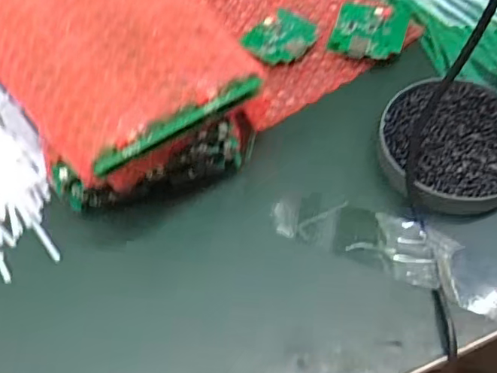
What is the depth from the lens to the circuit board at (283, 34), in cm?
46.8
